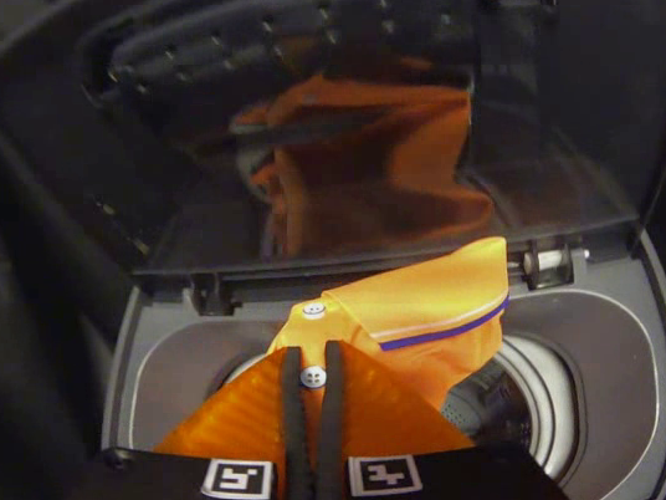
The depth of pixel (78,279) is 0.646 meters.
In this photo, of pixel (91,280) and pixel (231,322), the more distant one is pixel (91,280).
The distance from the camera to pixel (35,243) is 0.544 meters.
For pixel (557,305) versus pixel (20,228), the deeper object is pixel (20,228).
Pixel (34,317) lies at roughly 0.516 meters from the camera.
